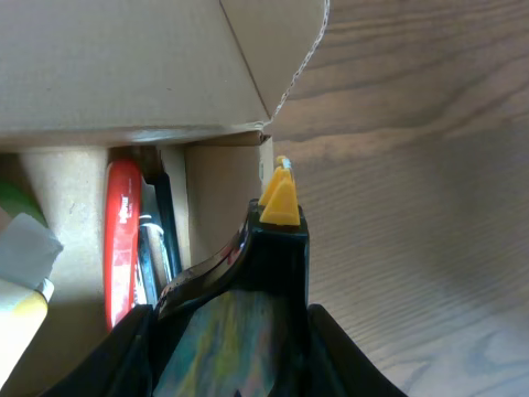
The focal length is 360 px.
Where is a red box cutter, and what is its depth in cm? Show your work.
Pixel: (122, 211)
Endpoints: (104, 244), (137, 245)
Apparent size = √((137 − 104)² + (245 − 244)²) = 33 px
Physical size ≈ 1.6 cm
Depth = focal length × physical size / apparent size = 360 × 1.6 / 33 = 17.5 cm
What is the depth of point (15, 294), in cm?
10.0
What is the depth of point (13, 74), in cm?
9.9
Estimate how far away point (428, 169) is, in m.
0.265
